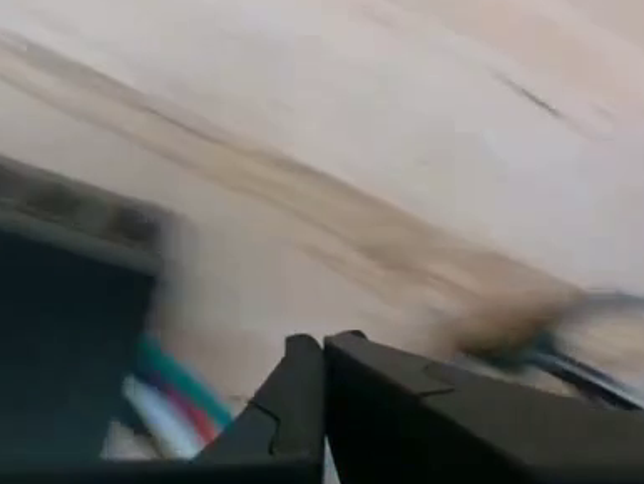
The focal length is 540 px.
- What's the depth of pixel (604, 24) in this frame?
- Roughly 141 millimeters from the viewpoint.
- Pixel (604, 208) and pixel (121, 97): which one is nearer to the camera?
- That's pixel (121, 97).
- Which one is farther, camera-wise: pixel (589, 302) or pixel (387, 406)?
- I'd go with pixel (589, 302).
- Pixel (201, 342): more than 80 millimeters from the lens or not?
- Yes
- Say the depth of pixel (539, 153).
- Close to 145 millimeters.
